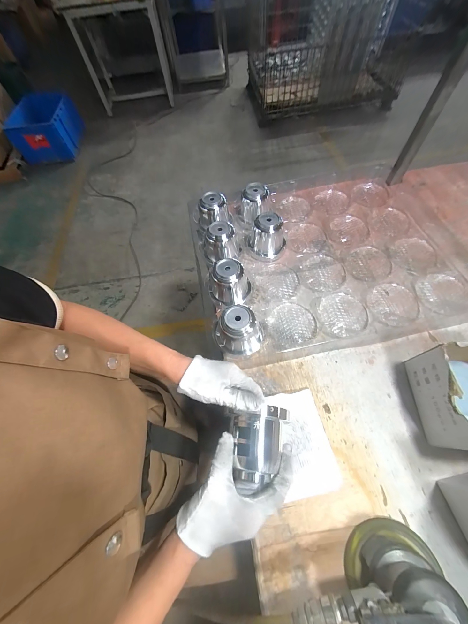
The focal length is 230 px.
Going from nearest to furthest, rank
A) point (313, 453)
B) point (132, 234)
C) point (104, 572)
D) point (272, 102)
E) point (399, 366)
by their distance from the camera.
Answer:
point (104, 572)
point (313, 453)
point (399, 366)
point (132, 234)
point (272, 102)

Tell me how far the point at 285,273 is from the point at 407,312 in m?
0.26

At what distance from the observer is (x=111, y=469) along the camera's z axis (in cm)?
20.7

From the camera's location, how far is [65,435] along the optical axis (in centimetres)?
18.6

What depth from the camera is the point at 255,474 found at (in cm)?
26.9

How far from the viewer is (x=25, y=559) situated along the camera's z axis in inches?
5.60

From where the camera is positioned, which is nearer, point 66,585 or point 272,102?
point 66,585

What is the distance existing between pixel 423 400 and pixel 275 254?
386 millimetres

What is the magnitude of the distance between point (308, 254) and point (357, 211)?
195 mm

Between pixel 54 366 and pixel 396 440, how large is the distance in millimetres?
470

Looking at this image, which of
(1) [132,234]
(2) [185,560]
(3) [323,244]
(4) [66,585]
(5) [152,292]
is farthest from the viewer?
(1) [132,234]

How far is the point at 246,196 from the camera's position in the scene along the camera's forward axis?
1.788 feet

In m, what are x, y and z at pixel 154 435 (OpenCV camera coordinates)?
(-0.121, 0.186, 0.346)

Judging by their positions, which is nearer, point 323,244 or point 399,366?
point 399,366

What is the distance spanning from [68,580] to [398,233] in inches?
29.39

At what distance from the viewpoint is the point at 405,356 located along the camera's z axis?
1.393 feet

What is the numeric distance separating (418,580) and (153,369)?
14.75 inches

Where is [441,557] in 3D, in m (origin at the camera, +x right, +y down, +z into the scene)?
(0.275, 0.325, 0.304)

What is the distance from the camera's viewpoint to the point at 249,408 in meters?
0.27

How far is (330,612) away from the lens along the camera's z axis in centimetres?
24.3

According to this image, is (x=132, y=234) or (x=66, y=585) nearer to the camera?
(x=66, y=585)

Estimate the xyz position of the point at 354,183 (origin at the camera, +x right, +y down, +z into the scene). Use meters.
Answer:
(0.336, -0.359, 0.639)

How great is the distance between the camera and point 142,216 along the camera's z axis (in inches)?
68.55
